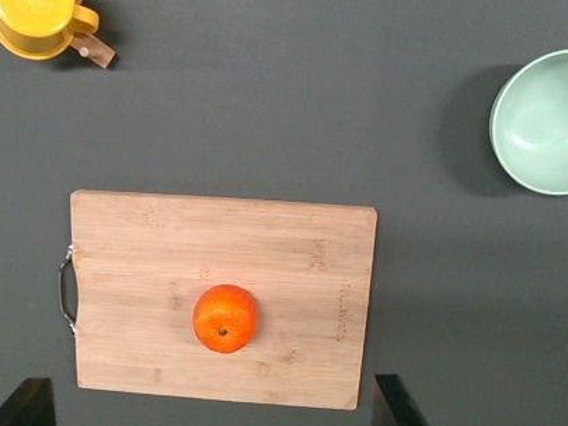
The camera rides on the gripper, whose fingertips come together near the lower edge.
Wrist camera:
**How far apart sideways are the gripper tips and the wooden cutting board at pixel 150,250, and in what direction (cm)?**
9.9 cm left

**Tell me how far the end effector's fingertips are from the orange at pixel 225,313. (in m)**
0.388 m

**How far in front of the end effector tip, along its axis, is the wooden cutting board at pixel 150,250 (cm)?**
43.1 cm

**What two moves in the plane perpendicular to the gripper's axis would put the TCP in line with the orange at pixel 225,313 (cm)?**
1.5 cm left / 7.9 cm down

